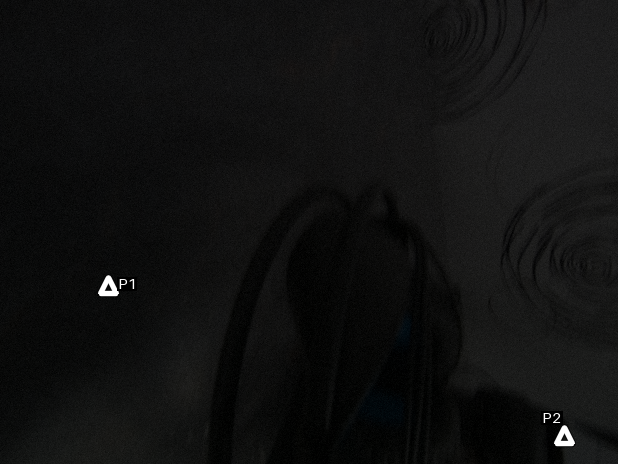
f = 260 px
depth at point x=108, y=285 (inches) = 4.6
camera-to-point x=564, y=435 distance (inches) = 10.9
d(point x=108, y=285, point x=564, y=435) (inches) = 17.8
